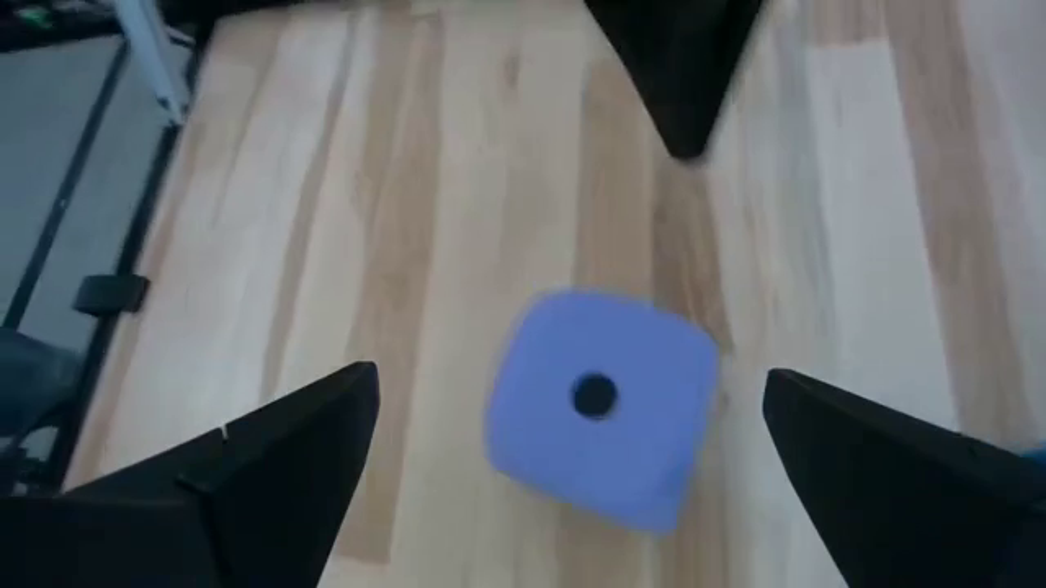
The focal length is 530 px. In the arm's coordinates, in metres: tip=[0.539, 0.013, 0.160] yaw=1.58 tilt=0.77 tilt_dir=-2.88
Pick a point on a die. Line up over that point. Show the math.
Die: at (603, 405)
Going straight down, the gripper lands at: (610, 437)
Gap right in the picture: about -0.002 m
Gap up in the picture: about 0.012 m
Picture right, in the arm's axes = (cos(yaw), sin(yaw)) = (cos(1.58), sin(1.58)) = (-0.009, 1.000)
Picture up, in the arm's axes = (-sin(yaw), cos(yaw)) = (-1.000, -0.009)
Move = gap right * picture right + gap up * picture up = -0.002 * (-0.009, 1.000) + 0.012 * (-1.000, -0.009) = (-0.012, -0.002) m
New position = tip + move = (0.539, 0.013) + (-0.012, -0.002) = (0.527, 0.011) m
Distance to move = sqrt((-0.012)^2 + (-0.002)^2) = 0.012 m
Lined up already (within 0.02 m)? 0.012 < 0.02, so yes
